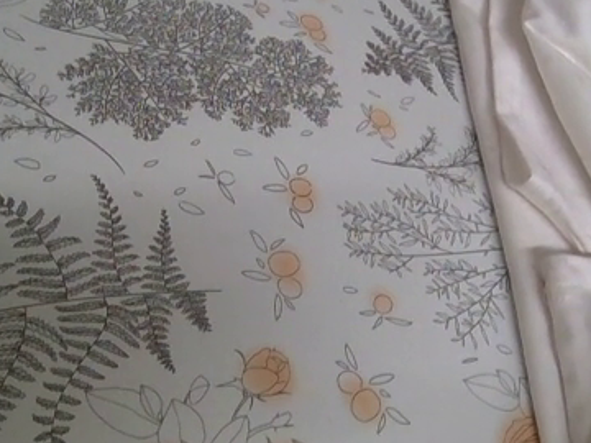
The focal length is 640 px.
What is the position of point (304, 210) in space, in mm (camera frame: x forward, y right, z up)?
(262, 4, 4)

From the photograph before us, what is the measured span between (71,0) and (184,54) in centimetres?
5.1

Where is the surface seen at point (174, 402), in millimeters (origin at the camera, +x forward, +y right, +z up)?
(207, -40, -60)

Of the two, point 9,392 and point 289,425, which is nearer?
point 9,392

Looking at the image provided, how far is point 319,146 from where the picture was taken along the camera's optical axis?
0.281 meters

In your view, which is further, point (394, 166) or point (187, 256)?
point (394, 166)

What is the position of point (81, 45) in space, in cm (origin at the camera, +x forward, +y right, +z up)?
(26.3, -8.7, 7.1)

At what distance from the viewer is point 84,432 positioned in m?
0.193

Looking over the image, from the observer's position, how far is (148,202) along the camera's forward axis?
0.786ft

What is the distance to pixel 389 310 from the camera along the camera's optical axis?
0.253 meters

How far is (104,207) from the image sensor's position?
23.2 cm

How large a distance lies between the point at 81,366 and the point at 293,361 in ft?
0.238

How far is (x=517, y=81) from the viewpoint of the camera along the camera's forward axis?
34.8 centimetres

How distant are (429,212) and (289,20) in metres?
0.115

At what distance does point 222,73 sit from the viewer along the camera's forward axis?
28.2 centimetres

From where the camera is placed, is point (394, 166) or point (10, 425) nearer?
point (10, 425)

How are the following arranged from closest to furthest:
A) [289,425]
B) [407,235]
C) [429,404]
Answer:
[289,425] → [429,404] → [407,235]

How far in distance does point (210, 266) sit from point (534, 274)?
150 mm

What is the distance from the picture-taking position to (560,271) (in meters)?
0.292

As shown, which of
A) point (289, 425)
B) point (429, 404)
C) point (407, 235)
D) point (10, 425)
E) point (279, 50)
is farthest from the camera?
point (279, 50)

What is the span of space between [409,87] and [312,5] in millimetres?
63

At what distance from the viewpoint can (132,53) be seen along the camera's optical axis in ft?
0.887

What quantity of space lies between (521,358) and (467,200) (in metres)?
0.076
